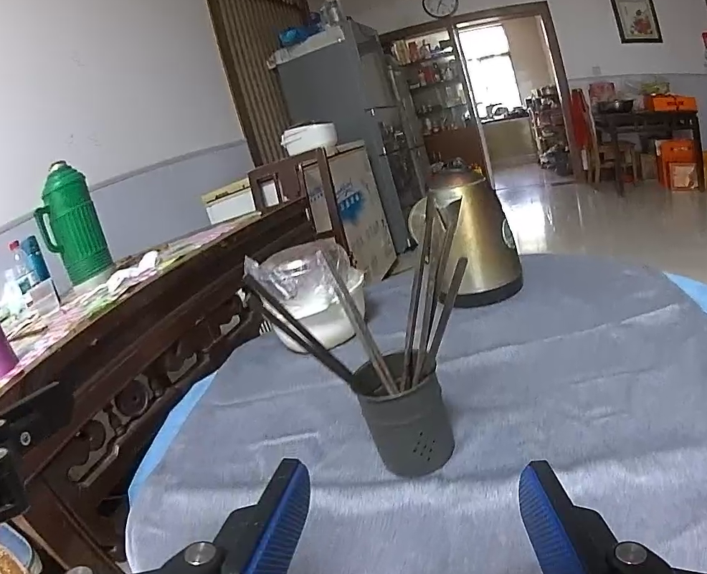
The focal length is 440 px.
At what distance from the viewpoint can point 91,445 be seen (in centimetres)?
52.7

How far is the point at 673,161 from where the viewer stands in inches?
122.98

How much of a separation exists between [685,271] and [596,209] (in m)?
1.42

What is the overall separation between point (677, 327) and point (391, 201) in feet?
8.79

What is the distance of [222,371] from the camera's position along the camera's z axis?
753mm

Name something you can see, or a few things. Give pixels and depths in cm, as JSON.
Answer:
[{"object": "dark grey holder", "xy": [411, 426], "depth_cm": 36.3}, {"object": "round worktop", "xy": [655, 418], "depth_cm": 33.3}]

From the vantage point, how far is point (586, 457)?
33.0 cm

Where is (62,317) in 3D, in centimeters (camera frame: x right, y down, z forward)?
(-56.8, 3.7, 72.3)

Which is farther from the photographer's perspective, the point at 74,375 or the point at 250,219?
the point at 250,219

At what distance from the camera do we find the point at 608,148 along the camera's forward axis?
360.8 centimetres

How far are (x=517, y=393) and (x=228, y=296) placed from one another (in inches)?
23.56

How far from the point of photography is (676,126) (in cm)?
307.0

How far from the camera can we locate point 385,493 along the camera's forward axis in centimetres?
37.9

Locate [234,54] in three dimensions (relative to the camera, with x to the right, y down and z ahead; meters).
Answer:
(-0.828, -1.578, 2.604)

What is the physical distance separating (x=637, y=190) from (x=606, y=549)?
4147mm

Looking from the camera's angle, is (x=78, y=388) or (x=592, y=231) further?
(x=592, y=231)

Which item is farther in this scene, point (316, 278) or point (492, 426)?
point (316, 278)

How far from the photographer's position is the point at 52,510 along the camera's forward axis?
435 millimetres
